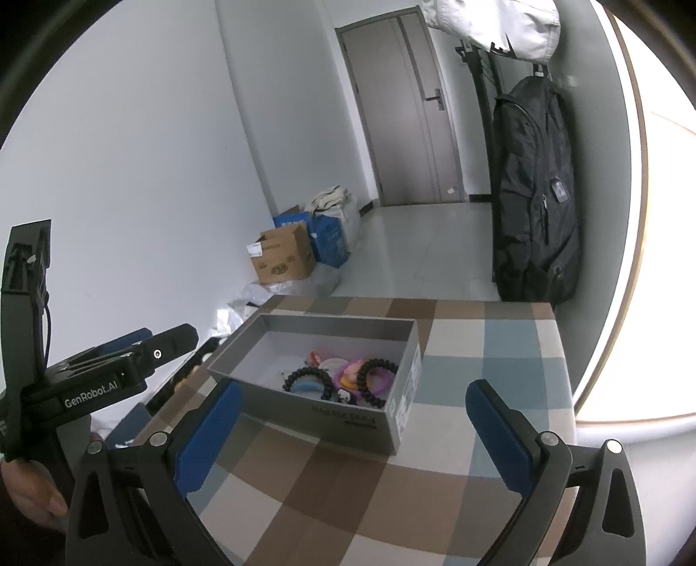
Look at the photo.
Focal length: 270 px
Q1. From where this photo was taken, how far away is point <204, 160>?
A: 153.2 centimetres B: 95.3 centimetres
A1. B

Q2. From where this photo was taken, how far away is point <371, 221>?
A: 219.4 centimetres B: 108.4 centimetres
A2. A

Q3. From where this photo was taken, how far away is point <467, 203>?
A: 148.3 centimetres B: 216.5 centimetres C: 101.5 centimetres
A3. B

